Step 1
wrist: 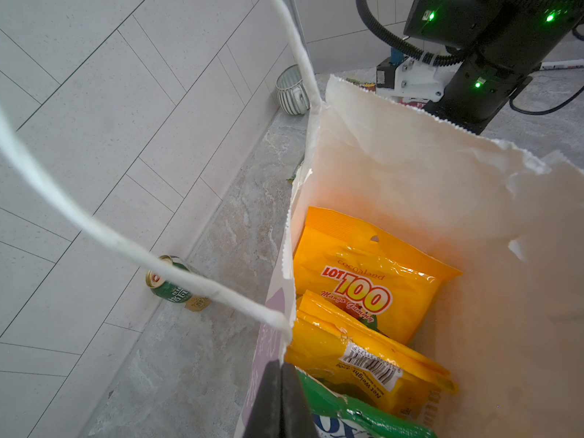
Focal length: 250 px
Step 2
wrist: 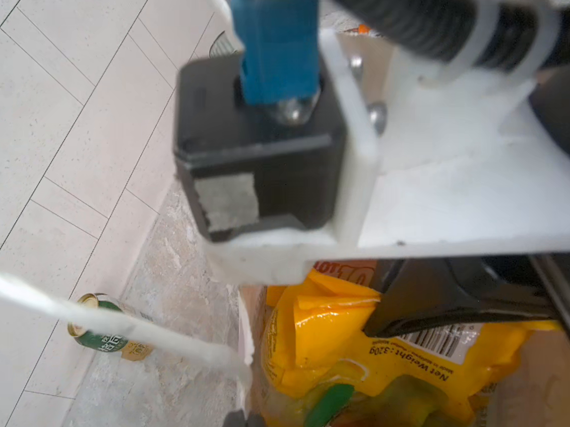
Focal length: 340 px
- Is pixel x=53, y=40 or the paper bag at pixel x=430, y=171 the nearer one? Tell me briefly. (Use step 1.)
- Going with the paper bag at pixel x=430, y=171.
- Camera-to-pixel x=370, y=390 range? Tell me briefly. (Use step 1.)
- 20.2 cm from the camera.
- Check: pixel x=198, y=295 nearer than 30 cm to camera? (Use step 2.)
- No.
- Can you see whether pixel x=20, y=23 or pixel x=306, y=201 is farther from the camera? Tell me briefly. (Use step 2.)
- The farther one is pixel x=20, y=23.
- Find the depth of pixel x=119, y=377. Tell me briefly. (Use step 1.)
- 44.4 cm, roughly.
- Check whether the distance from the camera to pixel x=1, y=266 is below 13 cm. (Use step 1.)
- No.
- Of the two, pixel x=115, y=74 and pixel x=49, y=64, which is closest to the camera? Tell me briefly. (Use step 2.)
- The nearer one is pixel x=49, y=64.
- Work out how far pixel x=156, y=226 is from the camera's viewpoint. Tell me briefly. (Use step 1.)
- Maybe 49.5 cm.
